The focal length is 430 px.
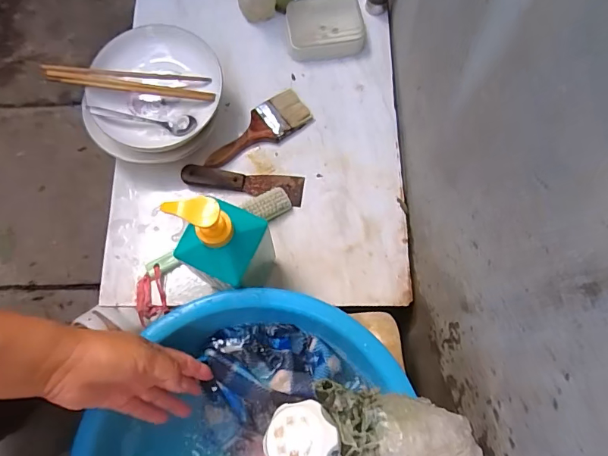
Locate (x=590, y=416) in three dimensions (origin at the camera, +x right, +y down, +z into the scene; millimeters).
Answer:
(146, 96, 220)

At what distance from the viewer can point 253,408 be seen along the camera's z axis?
0.470 metres

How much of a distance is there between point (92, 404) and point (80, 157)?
34.79 inches

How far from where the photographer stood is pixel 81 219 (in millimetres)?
1054

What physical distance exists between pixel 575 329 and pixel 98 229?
3.394 feet

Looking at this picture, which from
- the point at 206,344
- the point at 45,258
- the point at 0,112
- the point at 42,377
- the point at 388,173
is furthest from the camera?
the point at 0,112

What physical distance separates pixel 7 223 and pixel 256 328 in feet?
2.921

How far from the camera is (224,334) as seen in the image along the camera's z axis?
49.6cm

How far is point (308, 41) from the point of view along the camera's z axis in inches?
28.73

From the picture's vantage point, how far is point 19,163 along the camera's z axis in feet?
3.659

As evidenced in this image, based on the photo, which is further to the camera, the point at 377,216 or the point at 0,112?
the point at 0,112

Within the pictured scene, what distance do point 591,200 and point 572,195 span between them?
0.051 ft

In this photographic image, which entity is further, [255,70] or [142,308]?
[255,70]

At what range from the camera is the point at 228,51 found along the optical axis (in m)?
0.759

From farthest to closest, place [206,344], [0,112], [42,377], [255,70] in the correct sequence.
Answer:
[0,112], [255,70], [206,344], [42,377]

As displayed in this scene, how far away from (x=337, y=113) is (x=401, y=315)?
341 millimetres

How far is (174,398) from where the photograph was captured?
463mm

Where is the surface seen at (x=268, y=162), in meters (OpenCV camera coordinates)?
(-0.056, -0.104, 0.684)

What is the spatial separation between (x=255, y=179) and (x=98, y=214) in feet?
1.869

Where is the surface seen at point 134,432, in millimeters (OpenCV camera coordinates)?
(-180, 218, 460)

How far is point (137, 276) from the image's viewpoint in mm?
626

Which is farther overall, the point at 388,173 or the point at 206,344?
the point at 388,173

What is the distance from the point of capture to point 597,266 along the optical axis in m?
0.213
